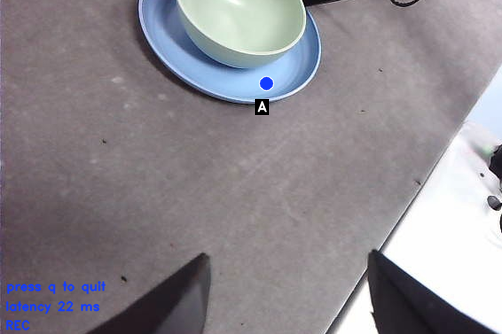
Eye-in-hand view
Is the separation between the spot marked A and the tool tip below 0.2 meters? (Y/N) N
